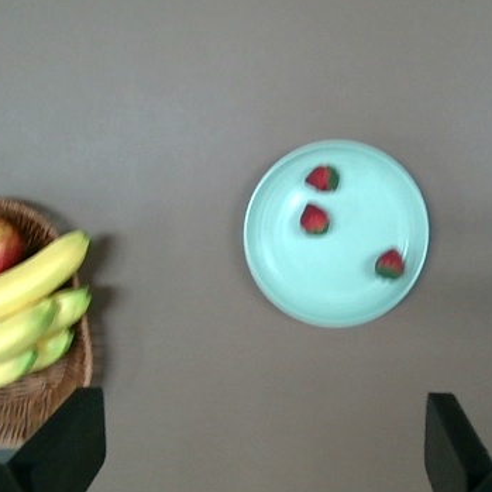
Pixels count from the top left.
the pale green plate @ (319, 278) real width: 19.8 centimetres.
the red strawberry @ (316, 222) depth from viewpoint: 58.5 centimetres.
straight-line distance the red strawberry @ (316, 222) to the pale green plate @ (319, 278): 6.9 centimetres.
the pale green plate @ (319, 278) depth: 61.2 centimetres.
